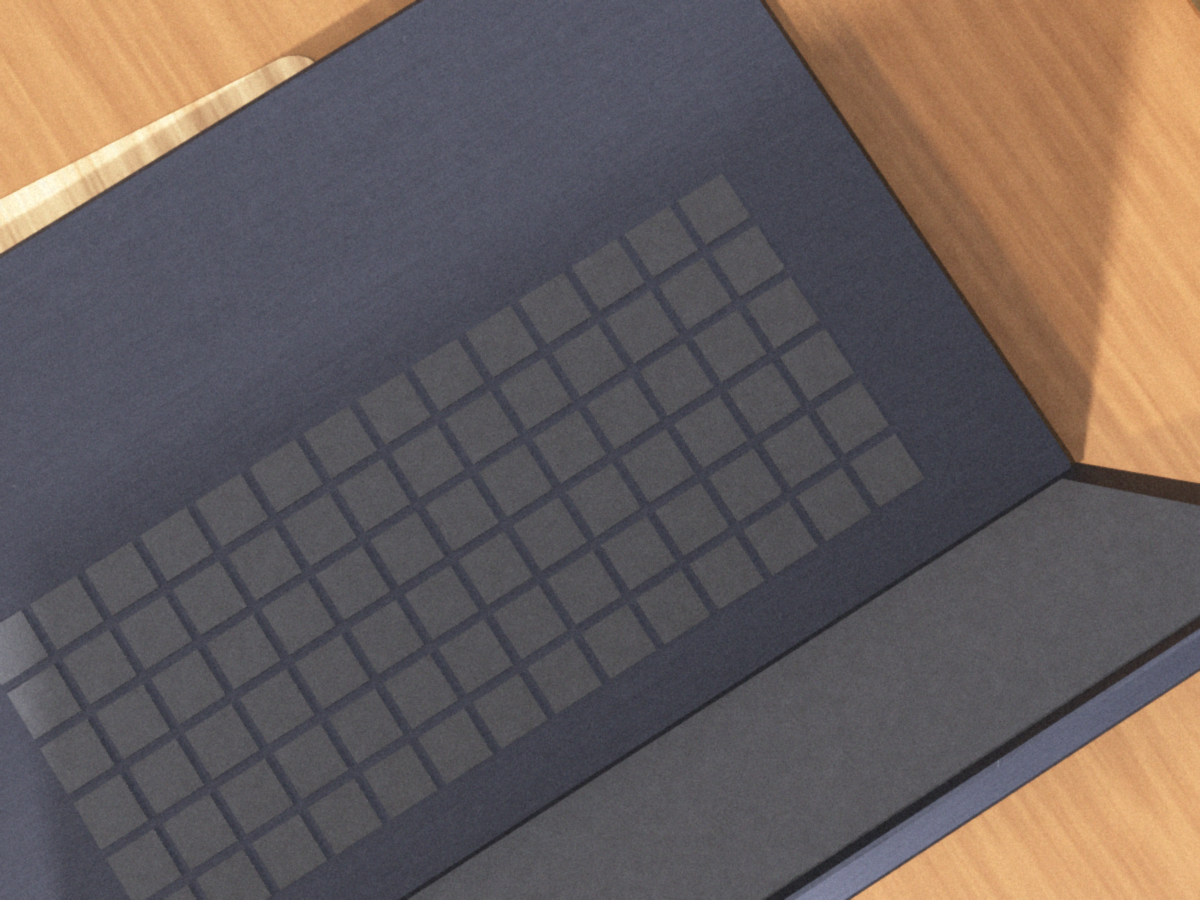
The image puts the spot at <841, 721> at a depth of 66.9 cm.
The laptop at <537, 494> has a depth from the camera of 78.4 cm.
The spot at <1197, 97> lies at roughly 81.7 cm from the camera.
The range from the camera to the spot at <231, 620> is 77.9 cm.
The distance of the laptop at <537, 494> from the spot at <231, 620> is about 9.8 cm.
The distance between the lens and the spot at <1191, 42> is 82.0 cm.
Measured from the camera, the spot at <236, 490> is 78.4 cm away.
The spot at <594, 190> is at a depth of 79.9 cm.
